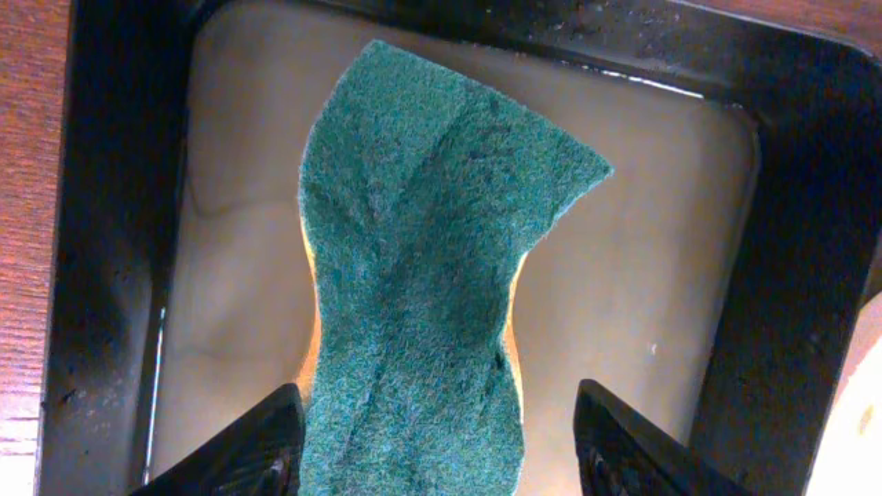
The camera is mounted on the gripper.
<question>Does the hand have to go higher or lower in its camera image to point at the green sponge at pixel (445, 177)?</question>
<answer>up</answer>
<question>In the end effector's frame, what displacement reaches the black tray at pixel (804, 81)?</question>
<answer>99 mm to the right, 60 mm up and 57 mm forward</answer>
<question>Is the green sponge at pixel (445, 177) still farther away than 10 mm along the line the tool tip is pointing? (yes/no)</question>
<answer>yes</answer>
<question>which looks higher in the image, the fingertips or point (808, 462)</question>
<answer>the fingertips</answer>
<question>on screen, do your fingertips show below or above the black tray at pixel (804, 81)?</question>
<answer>below</answer>
